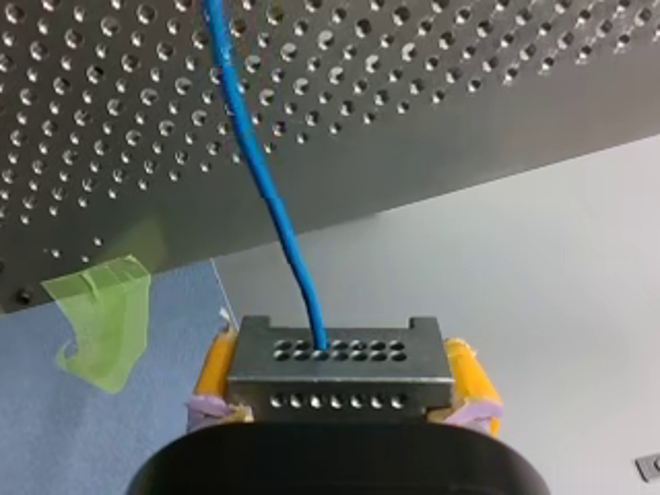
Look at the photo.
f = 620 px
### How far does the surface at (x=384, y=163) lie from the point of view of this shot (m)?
The surface at (x=384, y=163) sits about 0.368 m away.

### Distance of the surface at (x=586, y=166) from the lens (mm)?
Its depth is about 618 mm.

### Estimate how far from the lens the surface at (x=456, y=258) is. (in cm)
I'd say 70.1 cm.

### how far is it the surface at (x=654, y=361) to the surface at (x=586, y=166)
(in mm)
Somewhere around 274 mm.

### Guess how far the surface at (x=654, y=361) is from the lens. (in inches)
Depth: 28.7 in.

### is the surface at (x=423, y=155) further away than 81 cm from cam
no

